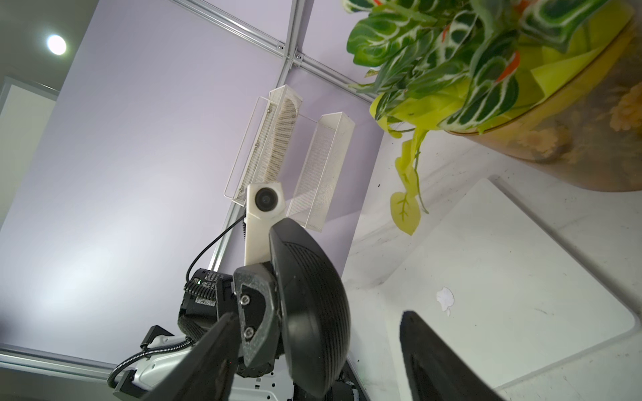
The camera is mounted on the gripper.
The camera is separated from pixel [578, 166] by 20.2 cm.
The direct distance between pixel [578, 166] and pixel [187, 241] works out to 80.1 cm.
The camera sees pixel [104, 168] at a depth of 63.3 cm.
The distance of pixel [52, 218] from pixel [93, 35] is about 48.2 cm.
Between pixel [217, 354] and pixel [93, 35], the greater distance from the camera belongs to pixel [93, 35].
